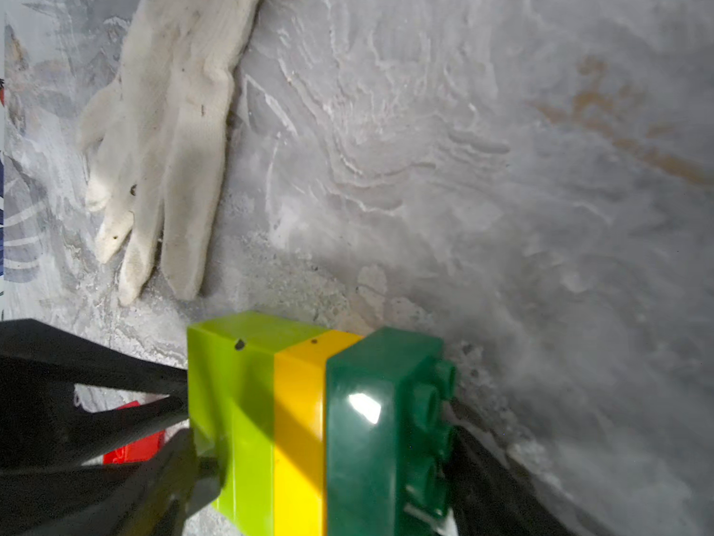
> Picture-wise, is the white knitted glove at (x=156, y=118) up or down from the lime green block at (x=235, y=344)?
Up.
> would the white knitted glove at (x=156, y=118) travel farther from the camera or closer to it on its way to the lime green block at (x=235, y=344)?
Closer.
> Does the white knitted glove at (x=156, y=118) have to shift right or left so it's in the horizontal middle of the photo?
Right.
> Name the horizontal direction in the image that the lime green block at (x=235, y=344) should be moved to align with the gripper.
Right.
